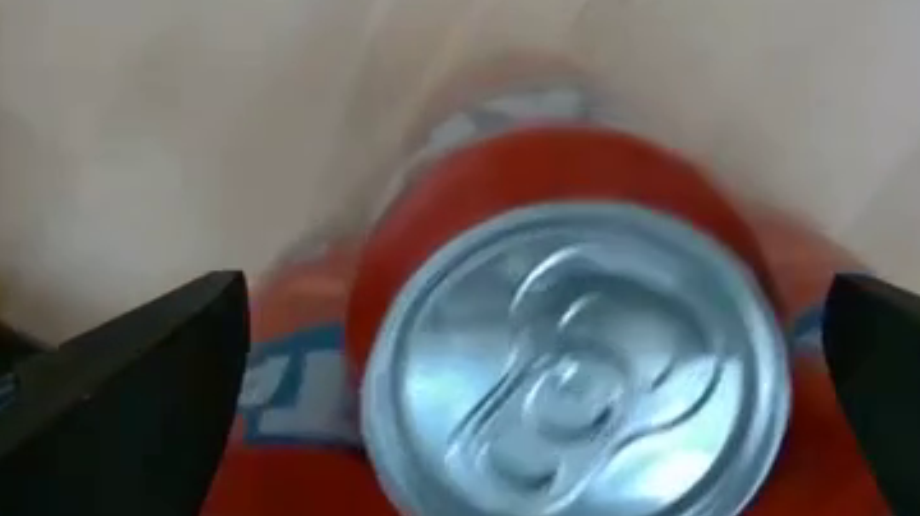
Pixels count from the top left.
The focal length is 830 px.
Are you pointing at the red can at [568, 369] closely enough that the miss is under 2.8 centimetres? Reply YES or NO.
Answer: YES.
